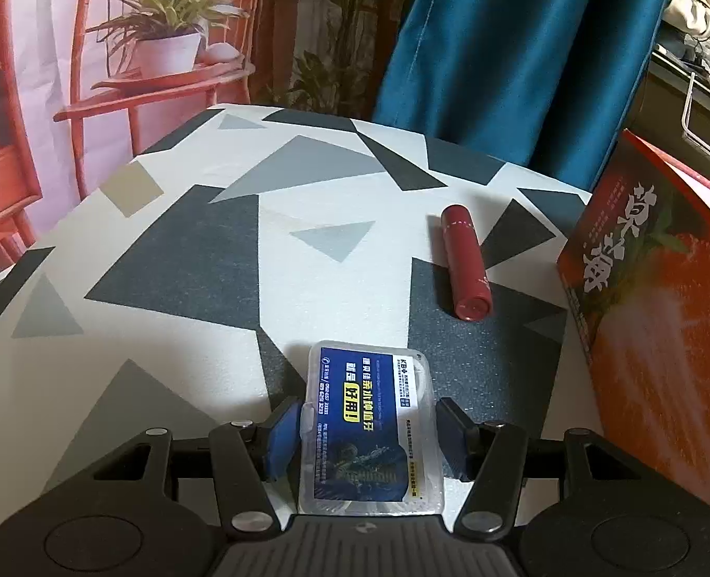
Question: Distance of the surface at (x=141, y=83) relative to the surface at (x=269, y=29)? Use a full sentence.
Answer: The straight-line distance between the surface at (x=269, y=29) and the surface at (x=141, y=83) is 0.321 m.

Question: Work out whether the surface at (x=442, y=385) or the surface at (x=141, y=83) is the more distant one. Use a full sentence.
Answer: Measured from the camera, the farther of the surface at (x=442, y=385) and the surface at (x=141, y=83) is the surface at (x=141, y=83).

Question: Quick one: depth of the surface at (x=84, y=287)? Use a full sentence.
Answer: The range from the camera to the surface at (x=84, y=287) is 0.199 m.

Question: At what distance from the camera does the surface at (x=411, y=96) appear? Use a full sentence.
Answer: In camera coordinates, the surface at (x=411, y=96) has a depth of 0.445 m.

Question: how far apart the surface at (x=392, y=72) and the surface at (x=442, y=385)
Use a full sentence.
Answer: From the surface at (x=392, y=72) to the surface at (x=442, y=385) it is 0.379 m.

